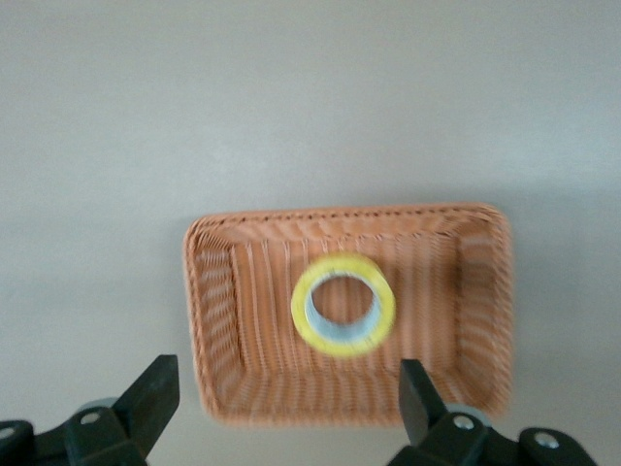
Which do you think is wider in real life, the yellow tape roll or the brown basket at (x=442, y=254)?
The brown basket

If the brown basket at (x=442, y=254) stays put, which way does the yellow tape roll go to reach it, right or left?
Right

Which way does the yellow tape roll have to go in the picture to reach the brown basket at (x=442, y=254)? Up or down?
Up

